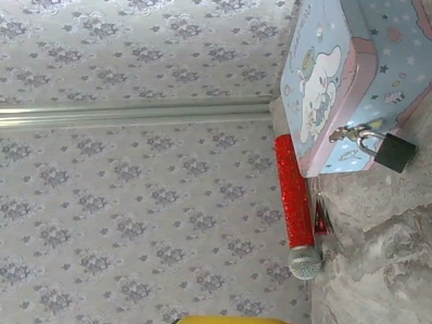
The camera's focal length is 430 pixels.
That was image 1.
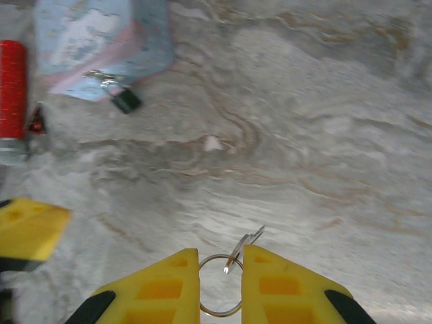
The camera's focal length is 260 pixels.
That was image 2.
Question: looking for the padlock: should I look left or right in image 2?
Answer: left

